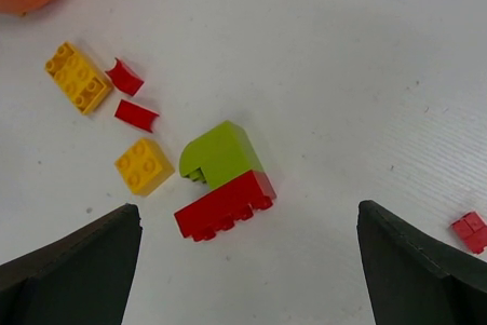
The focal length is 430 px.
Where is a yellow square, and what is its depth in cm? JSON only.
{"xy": [144, 166], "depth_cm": 31.6}
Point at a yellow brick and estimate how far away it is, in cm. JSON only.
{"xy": [79, 77], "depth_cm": 34.7}
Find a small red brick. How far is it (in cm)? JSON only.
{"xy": [474, 231], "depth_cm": 24.6}
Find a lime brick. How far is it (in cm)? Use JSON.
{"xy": [220, 153], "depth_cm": 28.6}
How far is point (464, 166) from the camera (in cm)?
26.5
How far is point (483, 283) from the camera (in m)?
0.076
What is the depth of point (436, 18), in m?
0.284
